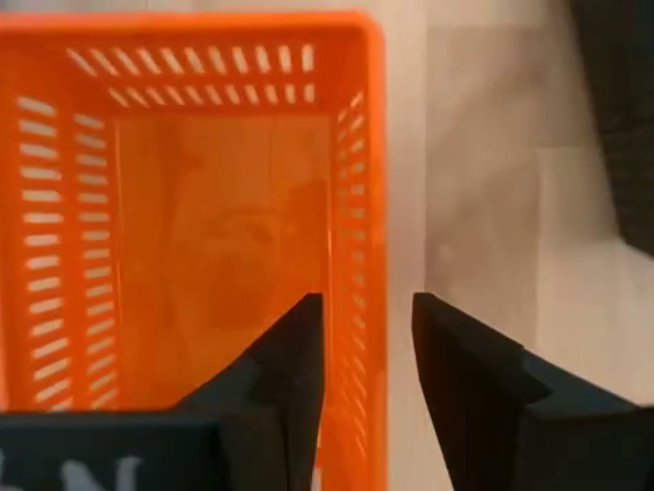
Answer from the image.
<question>From the jaws, how far left or right is the orange basket seen at (166, 205), in centimetres? Answer missing if you can't see it.</question>
<answer>Left by 7.5 cm</answer>
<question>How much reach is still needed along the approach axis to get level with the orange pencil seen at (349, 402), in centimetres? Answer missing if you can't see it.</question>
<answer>missing</answer>
